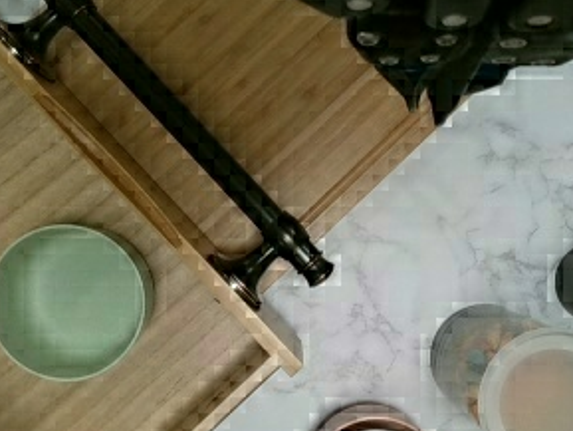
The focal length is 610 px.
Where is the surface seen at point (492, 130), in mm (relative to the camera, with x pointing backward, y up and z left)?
(-529, 75, -180)

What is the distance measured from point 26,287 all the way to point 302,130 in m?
0.251

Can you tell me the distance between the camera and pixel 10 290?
467mm

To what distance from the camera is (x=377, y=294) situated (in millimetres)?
531

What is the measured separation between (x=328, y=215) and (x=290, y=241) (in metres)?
0.085

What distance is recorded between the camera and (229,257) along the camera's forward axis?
50.8 cm

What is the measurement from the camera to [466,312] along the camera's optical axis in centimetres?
51.1

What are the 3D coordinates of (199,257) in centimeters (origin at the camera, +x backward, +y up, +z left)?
(-41.2, -2.8, 5.8)

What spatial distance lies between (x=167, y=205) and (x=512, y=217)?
0.966ft

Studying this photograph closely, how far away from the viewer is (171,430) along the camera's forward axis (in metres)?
0.496

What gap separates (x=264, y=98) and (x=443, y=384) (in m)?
0.279

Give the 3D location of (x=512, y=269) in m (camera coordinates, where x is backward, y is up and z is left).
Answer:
(-0.529, -0.047, -0.198)

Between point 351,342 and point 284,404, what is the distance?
7.9cm

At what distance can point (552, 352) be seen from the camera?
0.388 m

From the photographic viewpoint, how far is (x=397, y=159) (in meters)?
0.512

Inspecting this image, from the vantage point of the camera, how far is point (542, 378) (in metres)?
0.387

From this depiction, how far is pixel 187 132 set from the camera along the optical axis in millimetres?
441

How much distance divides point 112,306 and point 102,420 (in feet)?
0.302
